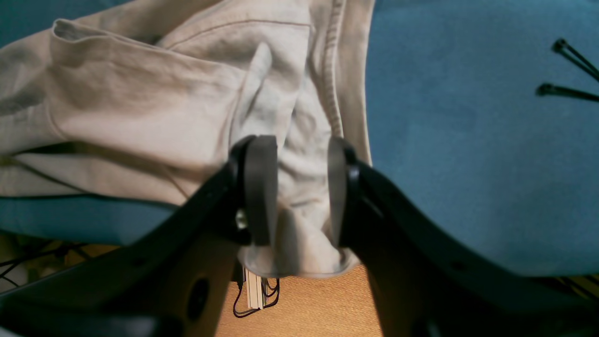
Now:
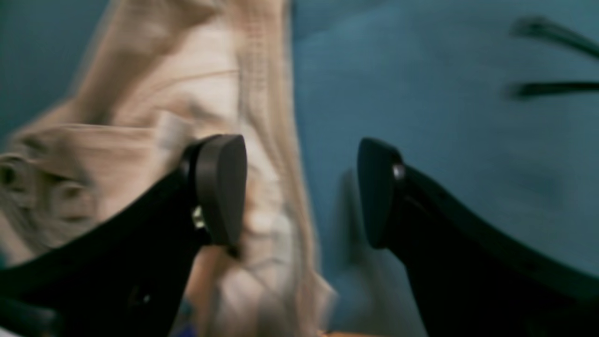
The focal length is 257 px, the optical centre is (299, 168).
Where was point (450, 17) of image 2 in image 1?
[501, 23]
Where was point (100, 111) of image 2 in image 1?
[152, 31]
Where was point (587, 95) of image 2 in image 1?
[581, 100]
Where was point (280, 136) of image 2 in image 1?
[345, 92]
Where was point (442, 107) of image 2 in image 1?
[483, 92]
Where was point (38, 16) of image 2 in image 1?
out of view
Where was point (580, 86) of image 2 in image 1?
[578, 94]
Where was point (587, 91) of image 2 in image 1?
[582, 97]
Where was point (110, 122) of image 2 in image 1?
[162, 46]
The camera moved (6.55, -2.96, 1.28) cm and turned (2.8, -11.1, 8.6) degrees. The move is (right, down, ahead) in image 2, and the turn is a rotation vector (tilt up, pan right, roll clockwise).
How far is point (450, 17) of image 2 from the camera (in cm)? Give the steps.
In image 1: (501, 23)
Lens distortion: small
Without the rotation = (501, 23) rotated by (-2.8, 11.1, -8.6) degrees = (559, -23)
Parallax in x = 559 − 450 = 109 px
Pixels from centre = 559 − 299 = 260 px
Depth = (focal length × move right − pixels from centre × move ahead) / parallax = (257 × 6.55 − 260 × 1.28) / 109 = (1683.35 − 332.8) / 109 = 1350.55 / 109 = 12.4 cm
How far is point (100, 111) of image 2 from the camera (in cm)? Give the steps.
In image 1: (152, 31)
Lens distortion: small
Without the rotation = (152, 31) rotated by (-2.8, 11.1, -8.6) degrees = (199, 75)
Parallax in x = 199 − 100 = 99 px
Pixels from centre = 199 − 299 = -100 px
Depth = (focal length × move right − pixels from centre × move ahead) / parallax = (257 × 6.55 − (-100) × 1.28) / 99 = (1683.35 − (-128)) / 99 = 1811.35 / 99 = 18.3 cm
